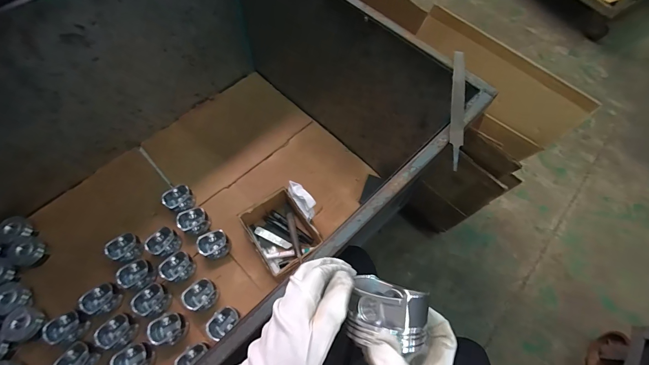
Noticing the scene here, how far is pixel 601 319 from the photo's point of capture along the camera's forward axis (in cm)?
100.9

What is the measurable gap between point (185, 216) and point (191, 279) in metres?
0.170

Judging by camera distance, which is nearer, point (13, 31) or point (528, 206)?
point (13, 31)

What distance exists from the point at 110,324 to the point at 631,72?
205.2 centimetres

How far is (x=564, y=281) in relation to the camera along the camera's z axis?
101.4cm

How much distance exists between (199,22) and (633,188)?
1575 millimetres

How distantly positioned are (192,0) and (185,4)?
0.021 metres

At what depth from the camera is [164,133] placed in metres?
1.019

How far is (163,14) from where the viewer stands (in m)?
0.793

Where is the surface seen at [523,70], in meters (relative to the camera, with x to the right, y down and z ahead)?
(0.472, -0.266, 0.742)

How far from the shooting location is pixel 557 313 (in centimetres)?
99.7

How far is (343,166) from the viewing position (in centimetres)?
98.1

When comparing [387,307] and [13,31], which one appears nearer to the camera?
[387,307]

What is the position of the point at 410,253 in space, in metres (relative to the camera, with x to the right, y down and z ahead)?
(0.308, 0.254, 1.121)

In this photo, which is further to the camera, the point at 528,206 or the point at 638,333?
the point at 528,206

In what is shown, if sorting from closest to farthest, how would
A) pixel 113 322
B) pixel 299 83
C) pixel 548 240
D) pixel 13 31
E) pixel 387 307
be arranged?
pixel 387 307
pixel 13 31
pixel 113 322
pixel 299 83
pixel 548 240

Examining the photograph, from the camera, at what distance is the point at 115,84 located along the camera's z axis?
2.696ft

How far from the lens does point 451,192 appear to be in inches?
30.81

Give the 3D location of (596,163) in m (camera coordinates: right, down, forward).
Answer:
(1.043, -0.071, 1.201)

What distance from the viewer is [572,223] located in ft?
3.735

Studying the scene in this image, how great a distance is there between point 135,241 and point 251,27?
2.337 feet

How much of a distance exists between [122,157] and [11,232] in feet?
1.059

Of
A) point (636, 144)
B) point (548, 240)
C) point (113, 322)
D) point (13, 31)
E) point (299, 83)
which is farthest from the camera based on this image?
point (636, 144)
